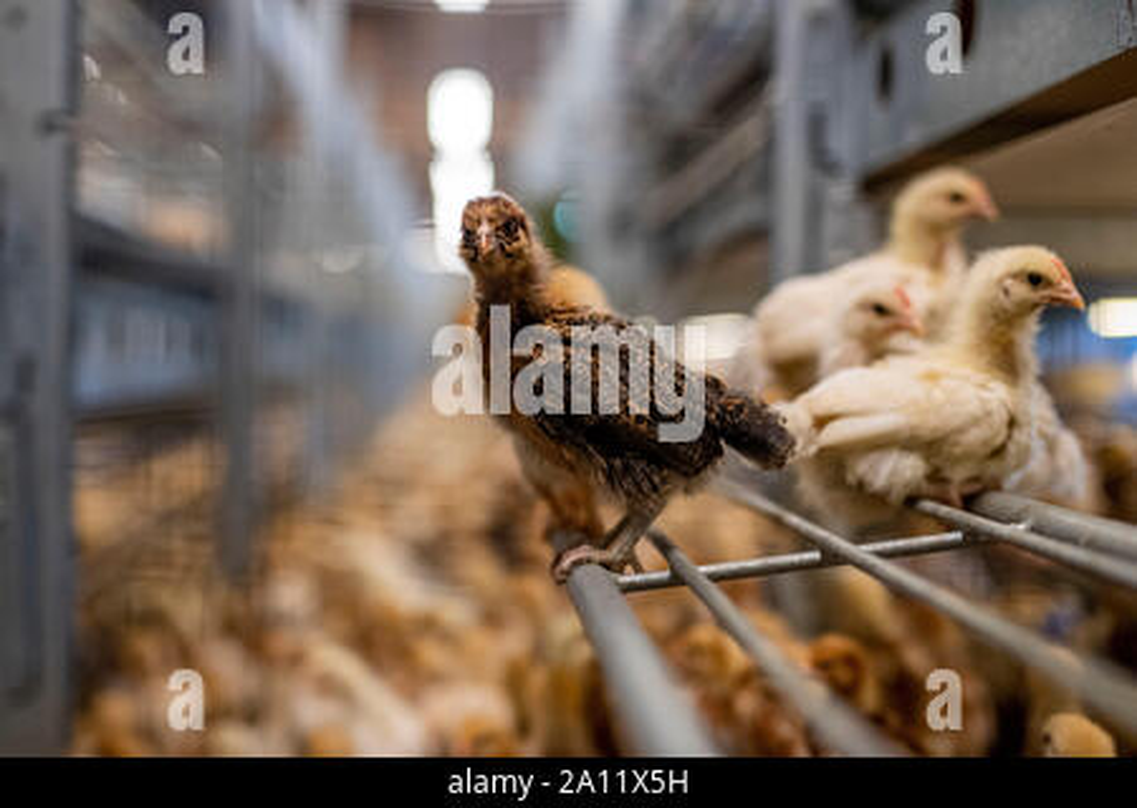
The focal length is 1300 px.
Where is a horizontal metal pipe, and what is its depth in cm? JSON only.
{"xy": [799, 561], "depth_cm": 68.0}
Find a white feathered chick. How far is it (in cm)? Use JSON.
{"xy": [936, 400], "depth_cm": 74.9}
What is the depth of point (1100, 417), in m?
0.899
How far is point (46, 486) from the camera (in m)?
1.035
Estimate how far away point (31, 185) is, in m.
1.013
